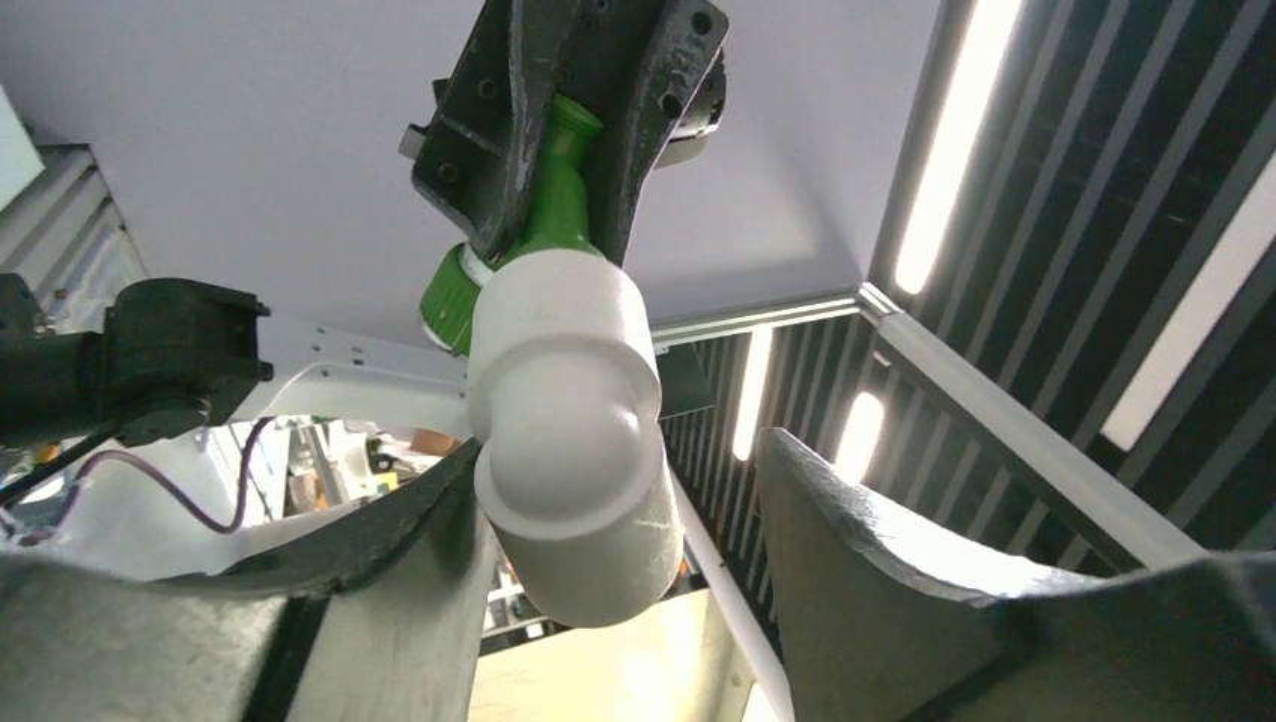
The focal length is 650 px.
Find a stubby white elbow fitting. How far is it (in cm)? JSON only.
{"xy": [574, 489], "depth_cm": 10.1}
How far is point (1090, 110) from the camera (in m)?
1.717
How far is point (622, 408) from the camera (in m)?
0.109
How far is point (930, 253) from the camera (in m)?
2.312
